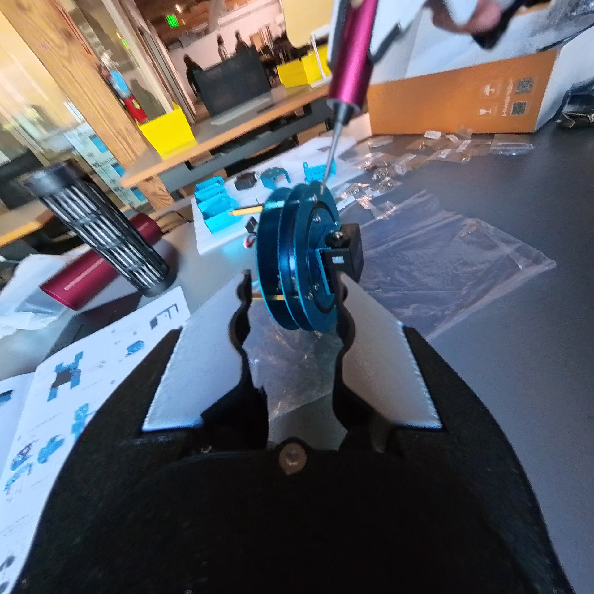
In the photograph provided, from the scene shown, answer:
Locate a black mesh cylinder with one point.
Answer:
[96,231]

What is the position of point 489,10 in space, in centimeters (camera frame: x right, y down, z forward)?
(12.6, -18.7, 16.3)

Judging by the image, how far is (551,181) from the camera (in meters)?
0.269

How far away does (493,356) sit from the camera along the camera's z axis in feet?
0.570

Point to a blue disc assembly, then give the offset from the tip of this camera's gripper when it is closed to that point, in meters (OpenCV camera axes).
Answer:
(299, 257), offset (0.001, -0.011, 0.004)

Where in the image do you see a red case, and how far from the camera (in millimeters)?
(87, 273), 402 millimeters

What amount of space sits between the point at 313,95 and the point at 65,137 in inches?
145.84

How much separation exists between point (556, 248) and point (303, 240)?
22.4cm

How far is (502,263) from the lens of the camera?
0.720 ft

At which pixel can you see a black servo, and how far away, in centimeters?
[347,254], 17.3 centimeters

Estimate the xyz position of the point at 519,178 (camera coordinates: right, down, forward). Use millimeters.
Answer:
(257, -137, 287)

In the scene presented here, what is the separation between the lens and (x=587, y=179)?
0.254 m

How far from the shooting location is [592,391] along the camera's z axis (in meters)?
0.145

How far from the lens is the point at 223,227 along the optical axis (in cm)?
43.5

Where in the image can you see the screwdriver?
(352,51)

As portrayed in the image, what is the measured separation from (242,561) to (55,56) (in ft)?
9.251

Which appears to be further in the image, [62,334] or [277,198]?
[62,334]

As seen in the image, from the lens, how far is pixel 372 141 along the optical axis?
19.56 inches

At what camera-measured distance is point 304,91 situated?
45.43 inches

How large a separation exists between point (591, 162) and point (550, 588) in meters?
0.407

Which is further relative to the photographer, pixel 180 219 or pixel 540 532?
pixel 180 219

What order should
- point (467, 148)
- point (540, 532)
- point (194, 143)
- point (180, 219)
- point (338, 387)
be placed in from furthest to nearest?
point (194, 143) > point (180, 219) > point (467, 148) > point (338, 387) > point (540, 532)

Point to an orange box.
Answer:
(456, 96)
